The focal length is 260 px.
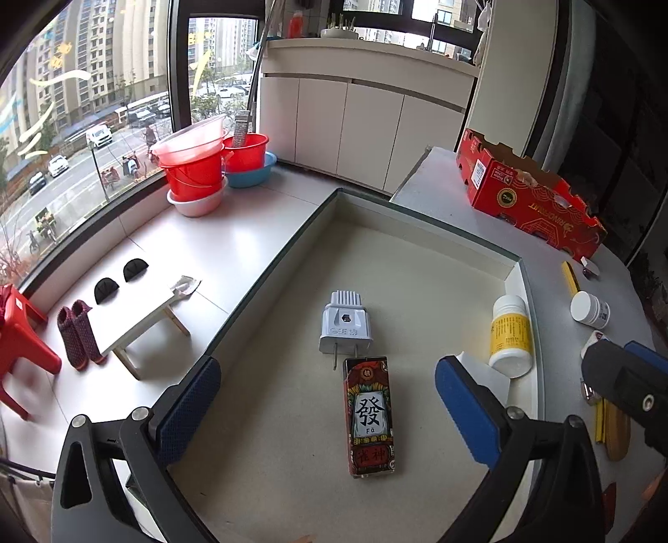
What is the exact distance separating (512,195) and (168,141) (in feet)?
3.84

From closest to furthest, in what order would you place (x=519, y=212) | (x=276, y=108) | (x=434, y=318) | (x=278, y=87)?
(x=434, y=318), (x=519, y=212), (x=278, y=87), (x=276, y=108)

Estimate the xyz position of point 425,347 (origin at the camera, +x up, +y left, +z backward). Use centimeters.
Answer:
(-4.4, -6.9, -17.0)

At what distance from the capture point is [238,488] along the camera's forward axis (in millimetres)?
99

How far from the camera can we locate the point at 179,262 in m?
0.92

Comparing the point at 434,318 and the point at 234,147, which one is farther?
the point at 234,147

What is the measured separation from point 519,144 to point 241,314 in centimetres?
110.3

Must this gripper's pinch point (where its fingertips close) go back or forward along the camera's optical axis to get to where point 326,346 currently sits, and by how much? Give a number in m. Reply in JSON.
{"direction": "forward", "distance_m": 0.021}

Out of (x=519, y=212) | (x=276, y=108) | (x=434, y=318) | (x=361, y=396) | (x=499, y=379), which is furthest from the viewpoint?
(x=276, y=108)

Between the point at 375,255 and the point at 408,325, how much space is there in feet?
0.24

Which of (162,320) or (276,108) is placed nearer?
(162,320)

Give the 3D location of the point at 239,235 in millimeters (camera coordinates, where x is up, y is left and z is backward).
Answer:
(216, 382, -1052)

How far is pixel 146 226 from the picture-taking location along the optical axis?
105.2cm

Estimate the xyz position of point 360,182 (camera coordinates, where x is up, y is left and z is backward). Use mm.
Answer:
(560, -180, -1313)

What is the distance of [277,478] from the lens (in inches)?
4.17

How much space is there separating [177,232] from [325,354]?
1153 millimetres

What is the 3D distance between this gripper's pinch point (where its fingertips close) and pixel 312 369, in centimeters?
2.9

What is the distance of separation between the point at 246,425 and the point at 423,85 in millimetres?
1249

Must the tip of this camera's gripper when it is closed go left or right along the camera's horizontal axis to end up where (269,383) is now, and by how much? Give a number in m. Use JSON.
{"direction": "left", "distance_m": 0.034}

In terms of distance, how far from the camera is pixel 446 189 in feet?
1.20

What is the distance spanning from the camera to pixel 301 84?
1.05 metres

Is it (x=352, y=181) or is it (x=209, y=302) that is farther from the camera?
(x=352, y=181)

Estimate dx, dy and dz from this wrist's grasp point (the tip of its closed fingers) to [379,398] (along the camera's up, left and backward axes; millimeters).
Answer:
(-24, -27, 8)

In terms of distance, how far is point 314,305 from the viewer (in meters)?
0.18

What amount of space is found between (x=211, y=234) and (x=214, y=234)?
14 millimetres

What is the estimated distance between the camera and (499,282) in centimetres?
22.5

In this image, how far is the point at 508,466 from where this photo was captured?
4.1 centimetres
